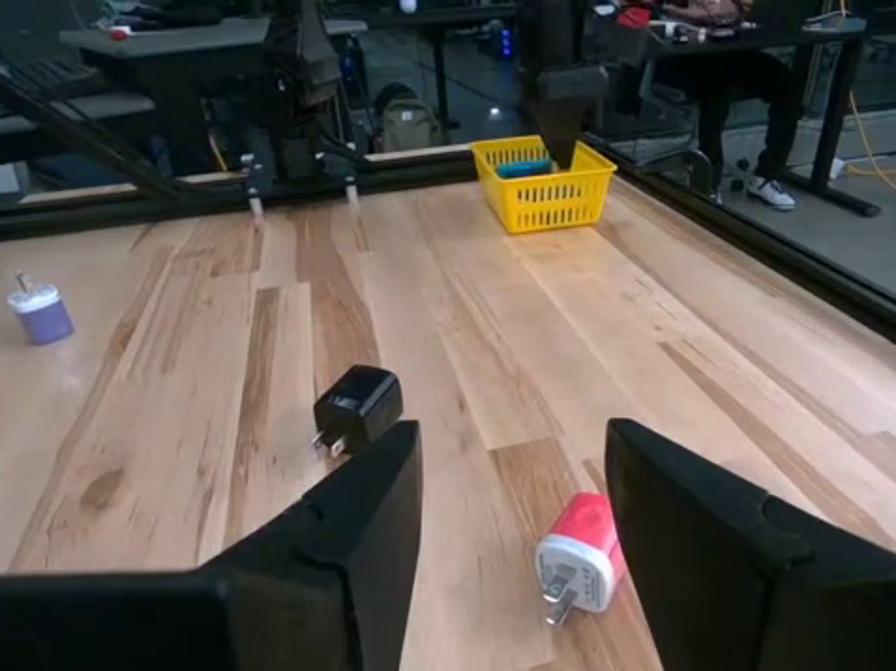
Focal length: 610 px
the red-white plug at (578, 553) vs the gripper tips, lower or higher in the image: lower
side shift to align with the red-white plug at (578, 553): 3.1 cm to the right
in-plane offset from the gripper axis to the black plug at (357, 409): 6.6 cm to the left / 8.6 cm down
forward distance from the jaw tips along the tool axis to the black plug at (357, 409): 18.0 cm
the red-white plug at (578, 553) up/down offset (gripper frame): 9.5 cm down
